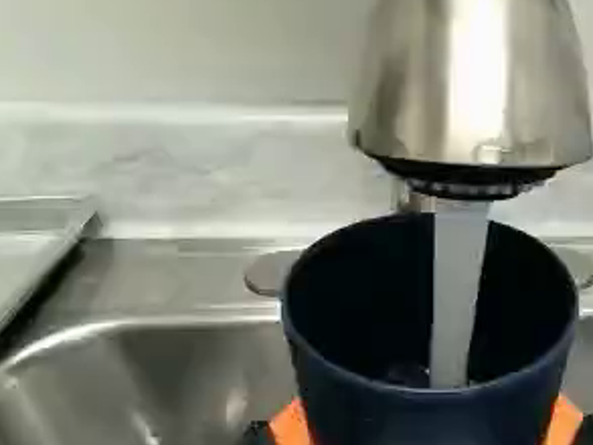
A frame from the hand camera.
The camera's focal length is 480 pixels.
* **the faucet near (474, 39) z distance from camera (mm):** 93
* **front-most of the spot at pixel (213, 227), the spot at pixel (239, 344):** spot at pixel (239, 344)
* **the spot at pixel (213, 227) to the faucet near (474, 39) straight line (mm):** 368
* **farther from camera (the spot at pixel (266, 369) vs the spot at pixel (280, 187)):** spot at pixel (280, 187)
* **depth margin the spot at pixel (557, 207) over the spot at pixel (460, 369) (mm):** 269
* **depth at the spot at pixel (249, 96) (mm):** 428
